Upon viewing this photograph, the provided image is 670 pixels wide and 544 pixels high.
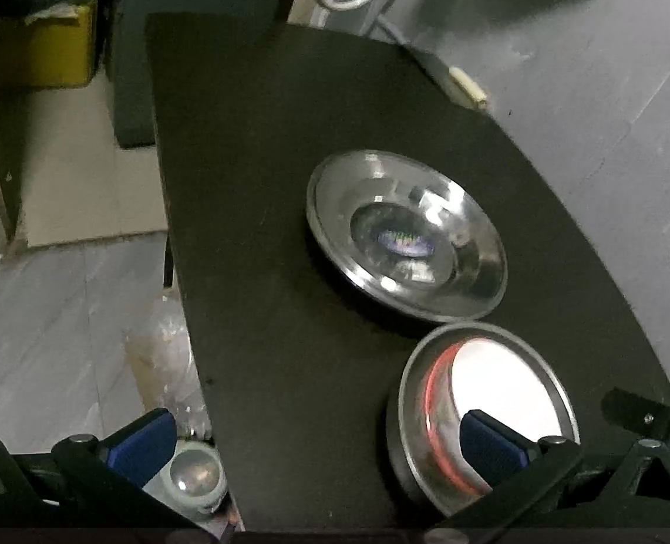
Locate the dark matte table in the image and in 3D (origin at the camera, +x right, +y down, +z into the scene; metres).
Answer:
[266,198], at (-0.052, -0.057, 0.334)

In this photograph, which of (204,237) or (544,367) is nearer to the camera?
(544,367)

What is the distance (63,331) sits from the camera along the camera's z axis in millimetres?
937

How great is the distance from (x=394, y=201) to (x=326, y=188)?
0.223 feet

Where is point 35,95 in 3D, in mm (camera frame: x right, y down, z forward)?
(-1213, -757, 1393)

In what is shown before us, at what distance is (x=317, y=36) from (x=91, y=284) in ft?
2.81

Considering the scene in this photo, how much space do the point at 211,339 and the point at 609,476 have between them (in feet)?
0.71

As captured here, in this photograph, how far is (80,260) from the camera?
3.507 feet

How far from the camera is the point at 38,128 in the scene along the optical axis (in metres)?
1.30

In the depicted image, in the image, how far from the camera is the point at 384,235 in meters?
0.34

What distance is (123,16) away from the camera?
0.98m

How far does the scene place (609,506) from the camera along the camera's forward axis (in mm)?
60

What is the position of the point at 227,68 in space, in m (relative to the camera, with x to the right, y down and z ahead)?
(-0.117, -0.229, 0.444)

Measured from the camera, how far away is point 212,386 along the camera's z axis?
0.23 m

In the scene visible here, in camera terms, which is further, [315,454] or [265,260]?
[265,260]

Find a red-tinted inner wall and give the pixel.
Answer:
[434,382]

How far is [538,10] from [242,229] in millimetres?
542

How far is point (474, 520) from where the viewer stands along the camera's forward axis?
0.213 ft

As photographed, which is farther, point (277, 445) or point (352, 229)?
point (352, 229)
